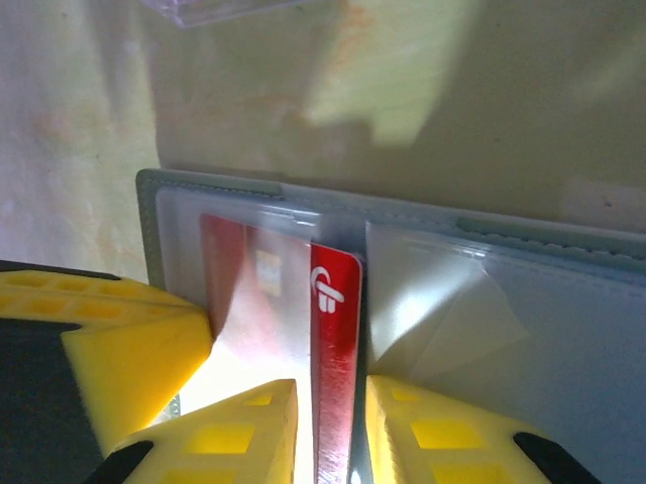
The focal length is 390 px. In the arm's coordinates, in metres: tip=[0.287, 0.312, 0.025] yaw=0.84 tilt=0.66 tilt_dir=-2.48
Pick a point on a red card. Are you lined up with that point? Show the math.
Red card: pixel (335, 292)
Spot straight below the gripper: (339, 390)
Gap right in the image ≈ 0.000 m
Gap up in the image ≈ 0.025 m
Image right, in the arm's axes = (cos(yaw), sin(yaw)) = (cos(0.84), sin(0.84)) = (0.667, 0.745)
Image up, in the arm's axes = (-sin(yaw), cos(yaw)) = (-0.745, 0.667)
Move = gap right * image right + gap up * image up = 0.000 * (0.667, 0.745) + 0.025 * (-0.745, 0.667) = (-0.019, 0.017) m
Goal = tip + move = (0.287, 0.312) + (-0.019, 0.017) = (0.268, 0.329) m
Length of the move = sqrt((-0.019)^2 + 0.017^2) = 0.025 m
Lined up (within 0.02 m)? 0.025 >= 0.02, so no
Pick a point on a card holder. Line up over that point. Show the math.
Card holder: pixel (152, 216)
Spot straight below the gripper: (339, 390)
Gap right in the image ≈ -0.078 m
Gap up in the image ≈ 0.033 m
Image right, in the arm's axes = (cos(yaw), sin(yaw)) = (cos(0.84), sin(0.84)) = (0.667, 0.745)
Image up, in the arm's axes = (-sin(yaw), cos(yaw)) = (-0.745, 0.667)
Move = gap right * image right + gap up * image up = -0.078 * (0.667, 0.745) + 0.033 * (-0.745, 0.667) = (-0.077, -0.036) m
Goal = tip + move = (0.287, 0.312) + (-0.077, -0.036) = (0.210, 0.276) m
Length of the move = sqrt((-0.077)^2 + (-0.036)^2) = 0.085 m
Lined up before the move (within 0.02 m)? 0.085 >= 0.02, so no
